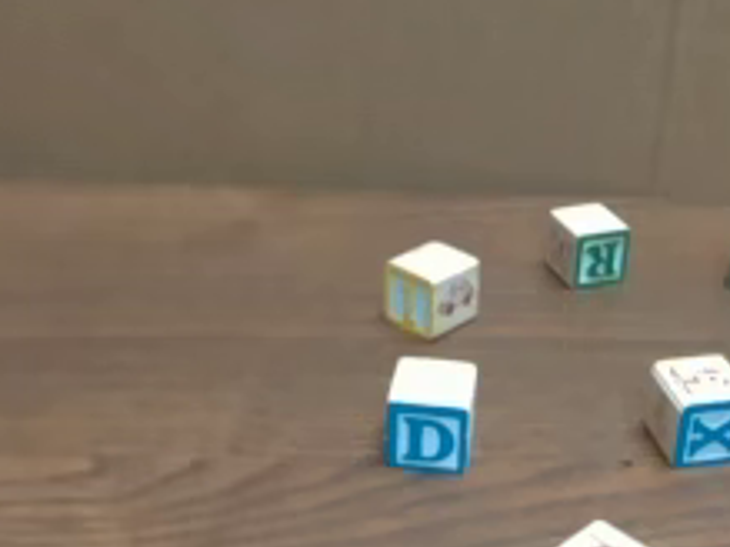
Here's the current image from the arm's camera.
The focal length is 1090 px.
Operator: What distance is the surface at (501, 231) from the camera at?
Robot: I'd estimate 58.4 cm.
Operator: What distance is the surface at (238, 315) from the camera at?
Robot: I'd estimate 50.6 cm.
Operator: What distance is the surface at (698, 68) from the camera at?
Robot: I'd estimate 59.8 cm.
Operator: What distance is the surface at (201, 471) from the camera at?
Robot: I'd estimate 40.1 cm.
Operator: What distance is the surface at (285, 135) from the camera at?
Robot: I'd estimate 64.1 cm.
